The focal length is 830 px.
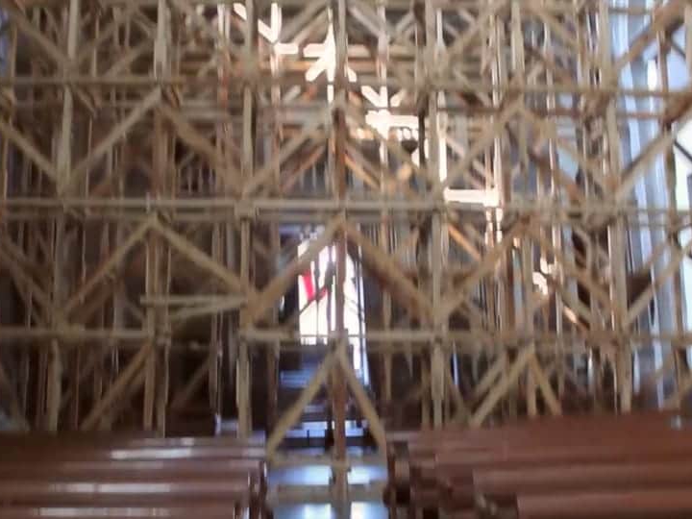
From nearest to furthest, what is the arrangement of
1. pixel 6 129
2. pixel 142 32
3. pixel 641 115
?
pixel 6 129
pixel 641 115
pixel 142 32

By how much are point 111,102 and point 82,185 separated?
1.01 meters

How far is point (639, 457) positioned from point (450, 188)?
728 centimetres

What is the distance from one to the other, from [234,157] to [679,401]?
5722 millimetres

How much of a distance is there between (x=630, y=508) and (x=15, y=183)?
816 cm

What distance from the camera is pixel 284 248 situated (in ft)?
38.2

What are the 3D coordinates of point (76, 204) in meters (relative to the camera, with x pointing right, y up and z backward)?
(-2.29, 0.47, -6.92)

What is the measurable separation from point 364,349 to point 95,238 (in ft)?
12.3

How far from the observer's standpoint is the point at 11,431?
7250mm

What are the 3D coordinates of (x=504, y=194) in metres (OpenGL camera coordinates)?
(1.80, 0.74, -9.60)

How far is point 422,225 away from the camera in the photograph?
7804 mm

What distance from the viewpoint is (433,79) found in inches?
297

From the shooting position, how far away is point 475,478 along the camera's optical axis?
15.3ft

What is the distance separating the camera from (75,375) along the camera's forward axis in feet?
26.9

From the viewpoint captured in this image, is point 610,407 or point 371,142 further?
point 371,142

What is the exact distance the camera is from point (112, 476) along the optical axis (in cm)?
477

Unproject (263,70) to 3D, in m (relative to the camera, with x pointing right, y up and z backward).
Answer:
(-1.09, 2.51, -10.94)

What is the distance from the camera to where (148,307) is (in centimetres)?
716

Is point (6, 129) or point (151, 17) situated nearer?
point (6, 129)

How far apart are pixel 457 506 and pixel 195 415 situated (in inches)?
219

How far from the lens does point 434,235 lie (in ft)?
24.1

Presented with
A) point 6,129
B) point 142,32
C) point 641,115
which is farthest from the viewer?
point 142,32

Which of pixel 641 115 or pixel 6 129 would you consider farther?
pixel 641 115
